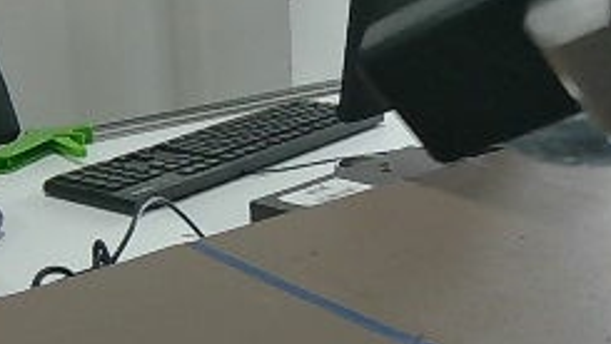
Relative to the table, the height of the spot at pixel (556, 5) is 25.7 centimetres.
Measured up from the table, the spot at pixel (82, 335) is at 0.0 centimetres.
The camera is 27.8 centimetres above the table.
